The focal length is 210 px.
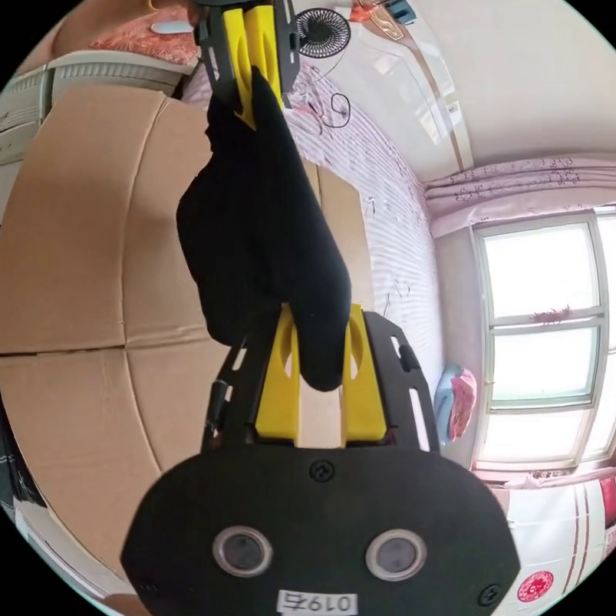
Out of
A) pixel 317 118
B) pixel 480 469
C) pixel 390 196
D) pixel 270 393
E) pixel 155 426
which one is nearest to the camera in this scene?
pixel 270 393

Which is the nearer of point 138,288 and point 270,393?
point 270,393

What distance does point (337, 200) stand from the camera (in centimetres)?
66.2

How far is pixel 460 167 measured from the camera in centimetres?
139.2

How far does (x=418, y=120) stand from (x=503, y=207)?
1111 mm

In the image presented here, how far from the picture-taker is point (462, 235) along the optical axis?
167.2 cm

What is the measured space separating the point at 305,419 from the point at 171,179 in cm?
57.4

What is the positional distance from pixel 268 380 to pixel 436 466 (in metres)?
0.061

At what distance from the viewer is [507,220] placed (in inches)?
58.27

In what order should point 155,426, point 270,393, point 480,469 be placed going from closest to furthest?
1. point 270,393
2. point 155,426
3. point 480,469

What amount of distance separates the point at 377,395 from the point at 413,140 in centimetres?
177.7

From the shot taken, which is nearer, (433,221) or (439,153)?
(439,153)

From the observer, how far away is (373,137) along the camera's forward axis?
0.973m

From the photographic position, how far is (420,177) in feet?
5.184

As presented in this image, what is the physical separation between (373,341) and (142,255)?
350mm

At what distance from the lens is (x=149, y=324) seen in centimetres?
27.4

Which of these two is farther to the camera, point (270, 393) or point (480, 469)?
point (480, 469)

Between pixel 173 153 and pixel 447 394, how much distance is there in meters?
2.083

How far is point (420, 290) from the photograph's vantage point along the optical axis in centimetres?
133.9

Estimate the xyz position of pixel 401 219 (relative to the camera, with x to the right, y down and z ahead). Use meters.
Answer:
(0.575, -0.552, 1.185)

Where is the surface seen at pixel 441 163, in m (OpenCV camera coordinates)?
(1.119, -1.239, 1.357)

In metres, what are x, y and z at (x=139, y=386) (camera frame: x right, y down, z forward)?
(-0.248, 0.114, 0.248)

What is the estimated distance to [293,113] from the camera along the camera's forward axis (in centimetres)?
53.7
